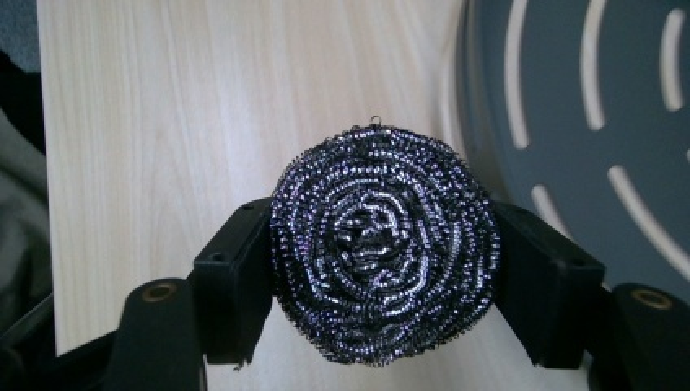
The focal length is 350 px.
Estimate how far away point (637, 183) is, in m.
0.177
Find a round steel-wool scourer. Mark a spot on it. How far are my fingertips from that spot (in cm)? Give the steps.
Where the fingertips would meet: pixel (372, 222), depth ≈ 11.2 cm
Round steel-wool scourer: pixel (384, 232), depth ≈ 7.0 cm
Forward = object depth − fingertip depth = 7.0 − 11.2 = -4.2 cm
Right of the fingertips ≈ -0.1 cm
Down from the fingertips ≈ -0.1 cm
Straight-line distance = √(forward² + right² + down²) = √((-4.2)² + (-0.1)² + (-0.1)²) = 4.2 cm
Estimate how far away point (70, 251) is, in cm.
19.6
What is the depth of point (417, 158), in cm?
7.2
